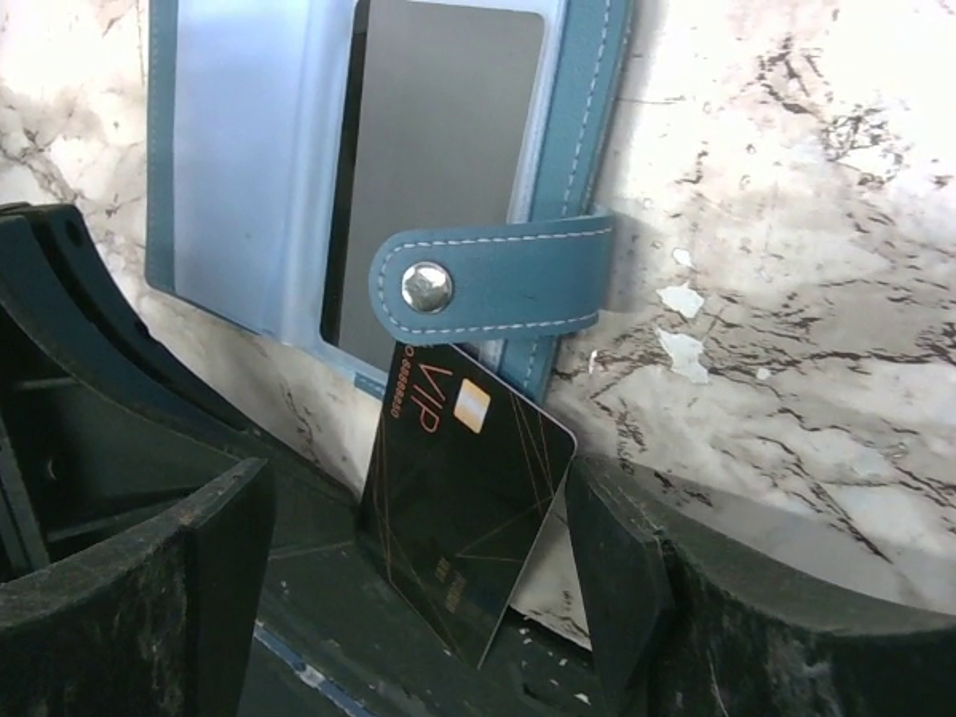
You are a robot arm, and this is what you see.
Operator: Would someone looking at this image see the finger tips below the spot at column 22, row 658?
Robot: No
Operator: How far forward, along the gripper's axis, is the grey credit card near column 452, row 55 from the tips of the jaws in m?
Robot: 0.066 metres
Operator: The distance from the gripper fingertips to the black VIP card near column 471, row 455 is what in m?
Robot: 0.018 metres
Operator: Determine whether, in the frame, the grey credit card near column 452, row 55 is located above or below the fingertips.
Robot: Above
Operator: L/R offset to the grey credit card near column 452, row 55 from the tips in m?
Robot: Right: 0.007 metres
